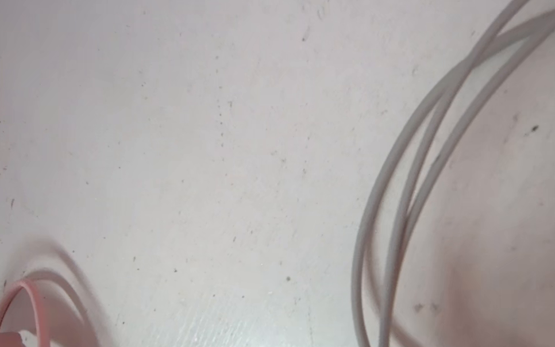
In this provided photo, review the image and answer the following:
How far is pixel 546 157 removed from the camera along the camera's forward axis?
4.31 inches

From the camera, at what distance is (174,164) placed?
0.210 meters

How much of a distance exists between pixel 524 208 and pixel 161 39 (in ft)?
0.654

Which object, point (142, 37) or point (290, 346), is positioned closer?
point (290, 346)

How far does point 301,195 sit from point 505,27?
8.6 centimetres

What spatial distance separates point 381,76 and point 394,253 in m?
0.060

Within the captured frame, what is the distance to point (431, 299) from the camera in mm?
121

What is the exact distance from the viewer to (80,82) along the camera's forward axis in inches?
11.13

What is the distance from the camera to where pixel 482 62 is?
0.125 meters

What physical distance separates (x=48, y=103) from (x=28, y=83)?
0.149 feet

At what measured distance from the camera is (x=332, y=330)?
140mm

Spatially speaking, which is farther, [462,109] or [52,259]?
[52,259]

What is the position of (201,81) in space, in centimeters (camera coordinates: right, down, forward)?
(-3.8, -4.2, 20.6)

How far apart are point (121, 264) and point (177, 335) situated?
0.060 meters

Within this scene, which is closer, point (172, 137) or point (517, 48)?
point (517, 48)

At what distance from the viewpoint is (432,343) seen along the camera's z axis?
0.387ft

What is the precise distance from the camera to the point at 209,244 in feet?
0.609

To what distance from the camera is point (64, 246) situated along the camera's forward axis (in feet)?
0.882

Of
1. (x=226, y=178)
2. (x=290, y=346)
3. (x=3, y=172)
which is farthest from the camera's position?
(x=3, y=172)

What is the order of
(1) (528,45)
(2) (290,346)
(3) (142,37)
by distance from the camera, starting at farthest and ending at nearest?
(3) (142,37) > (2) (290,346) > (1) (528,45)

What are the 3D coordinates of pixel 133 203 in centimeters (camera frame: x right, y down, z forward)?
(-8.3, 1.7, 22.7)

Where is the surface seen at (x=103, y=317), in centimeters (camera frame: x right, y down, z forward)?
(-10.5, 8.2, 23.0)

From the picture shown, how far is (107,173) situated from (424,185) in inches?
7.71
